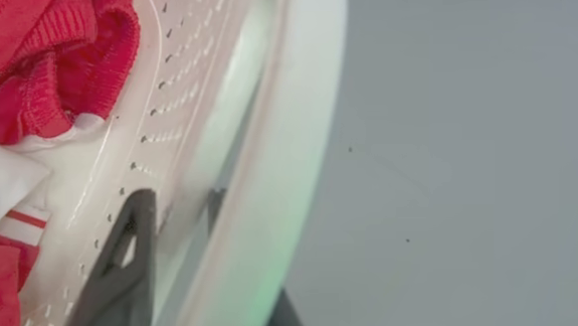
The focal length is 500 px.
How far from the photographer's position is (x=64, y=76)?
20.1 centimetres

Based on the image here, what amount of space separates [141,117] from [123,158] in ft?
0.066

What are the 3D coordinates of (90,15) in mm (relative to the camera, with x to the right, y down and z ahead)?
(-81, -61, 192)

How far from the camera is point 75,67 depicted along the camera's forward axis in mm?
202

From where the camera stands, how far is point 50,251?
0.197m

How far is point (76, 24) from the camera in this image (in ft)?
0.613

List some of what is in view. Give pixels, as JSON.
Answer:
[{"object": "handle", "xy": [297, 121]}]

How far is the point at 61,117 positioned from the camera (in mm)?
195

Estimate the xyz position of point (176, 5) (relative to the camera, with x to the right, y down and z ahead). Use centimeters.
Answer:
(-4.5, -6.3, 19.4)

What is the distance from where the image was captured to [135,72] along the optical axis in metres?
0.214

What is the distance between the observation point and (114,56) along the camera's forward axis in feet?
0.676

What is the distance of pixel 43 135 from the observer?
194mm
